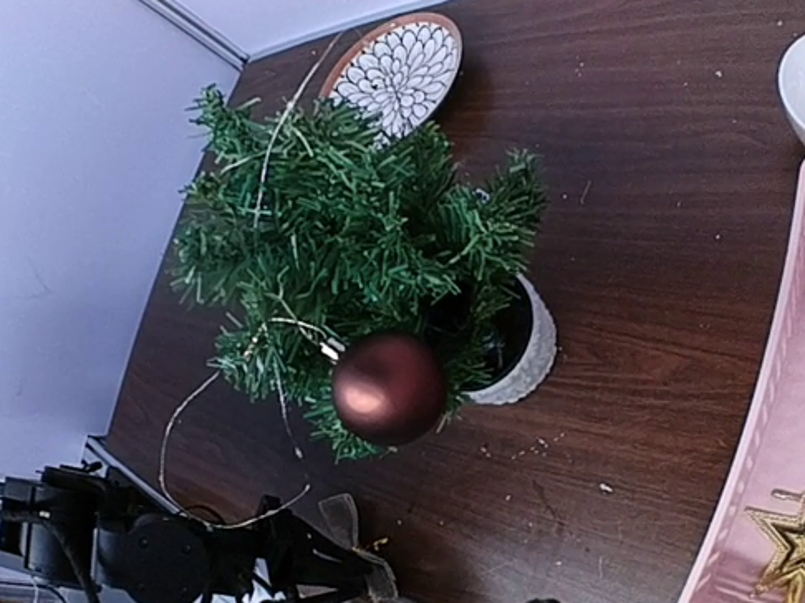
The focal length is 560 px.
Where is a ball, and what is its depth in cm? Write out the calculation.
Location: (388, 383)
Endpoints: (333, 389), (446, 389)
Size in pixels = 446 − 333 = 113 px
Real size ≈ 4.5 cm
Depth = focal length × real size / size in pixels = 560 × 4.5 / 113 = 22.3 cm
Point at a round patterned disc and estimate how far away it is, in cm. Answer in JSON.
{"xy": [403, 65], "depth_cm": 62.2}
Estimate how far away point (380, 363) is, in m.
0.220
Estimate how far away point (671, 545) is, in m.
0.328
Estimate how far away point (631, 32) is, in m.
0.461
